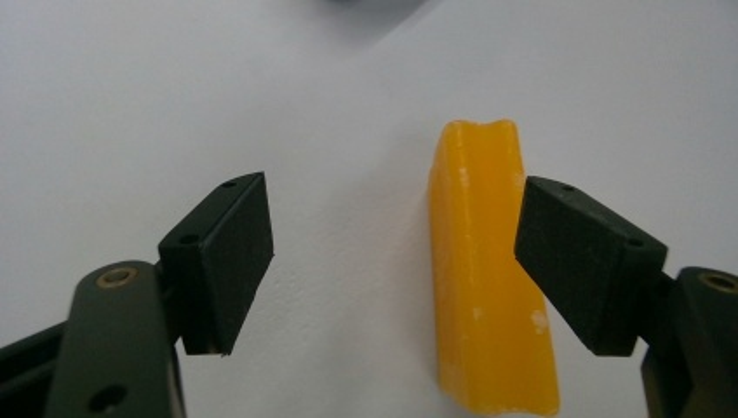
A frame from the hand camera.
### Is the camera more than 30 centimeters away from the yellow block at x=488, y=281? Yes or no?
No

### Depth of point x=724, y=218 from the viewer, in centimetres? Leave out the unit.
20.6

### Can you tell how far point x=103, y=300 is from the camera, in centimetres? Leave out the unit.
6.5

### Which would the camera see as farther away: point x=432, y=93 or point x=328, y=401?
point x=432, y=93

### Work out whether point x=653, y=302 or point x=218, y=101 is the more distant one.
point x=218, y=101

